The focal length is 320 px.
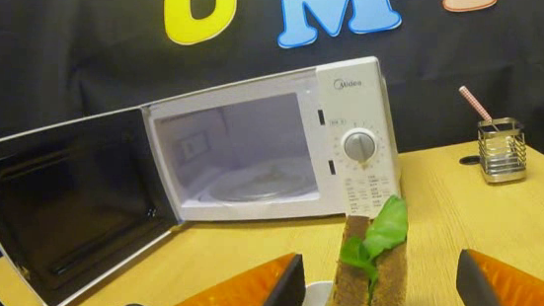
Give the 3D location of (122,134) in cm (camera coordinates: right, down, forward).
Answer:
(-24.7, -2.8, 48.7)

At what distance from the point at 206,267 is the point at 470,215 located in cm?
36.7

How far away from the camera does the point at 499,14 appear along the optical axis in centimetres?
61.6

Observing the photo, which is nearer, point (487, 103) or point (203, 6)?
point (487, 103)

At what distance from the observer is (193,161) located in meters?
0.61

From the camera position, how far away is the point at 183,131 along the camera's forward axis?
0.59 meters

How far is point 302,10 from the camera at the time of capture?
0.81 m

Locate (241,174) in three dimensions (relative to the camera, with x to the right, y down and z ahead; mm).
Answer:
(-64, 49, 660)

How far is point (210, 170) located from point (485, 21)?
0.79 m

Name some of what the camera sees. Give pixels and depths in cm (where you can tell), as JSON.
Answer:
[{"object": "white microwave", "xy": [276, 144]}, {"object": "round glass plate", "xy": [261, 184]}, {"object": "striped straw", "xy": [475, 104], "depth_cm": 49.1}, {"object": "small metal cup", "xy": [503, 150], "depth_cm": 41.5}, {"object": "round knob", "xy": [360, 144], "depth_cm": 39.5}, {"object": "green leaf", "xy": [379, 236]}]

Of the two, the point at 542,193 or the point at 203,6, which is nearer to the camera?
the point at 542,193

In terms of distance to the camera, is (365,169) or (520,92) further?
(520,92)

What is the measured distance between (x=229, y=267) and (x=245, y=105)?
0.30m

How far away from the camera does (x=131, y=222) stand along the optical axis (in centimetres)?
50.6

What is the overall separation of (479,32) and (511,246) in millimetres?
679

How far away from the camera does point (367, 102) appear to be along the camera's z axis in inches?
14.86

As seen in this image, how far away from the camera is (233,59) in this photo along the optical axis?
2.987ft

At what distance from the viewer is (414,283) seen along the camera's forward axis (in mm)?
271
